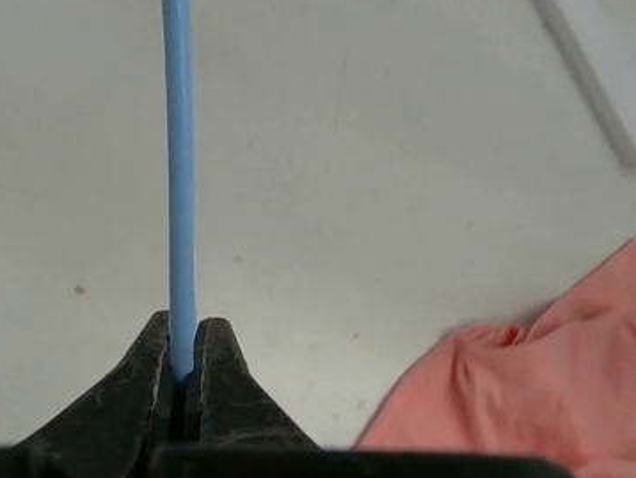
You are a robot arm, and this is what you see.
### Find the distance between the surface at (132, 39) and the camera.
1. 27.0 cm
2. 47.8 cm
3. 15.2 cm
2. 47.8 cm

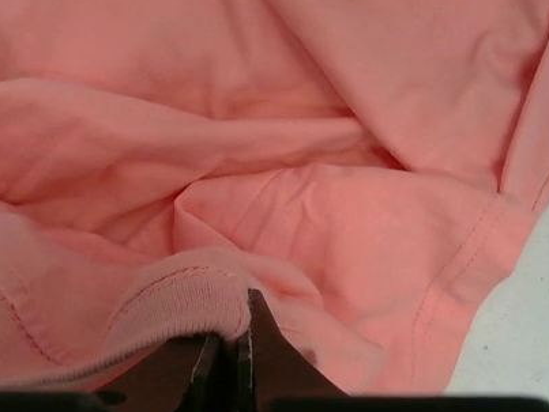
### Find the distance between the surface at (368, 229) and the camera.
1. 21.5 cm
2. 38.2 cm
1. 21.5 cm

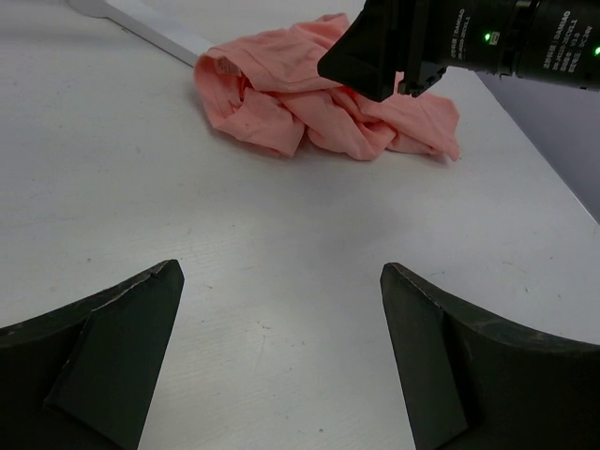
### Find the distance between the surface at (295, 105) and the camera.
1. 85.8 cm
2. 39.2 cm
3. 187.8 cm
2. 39.2 cm

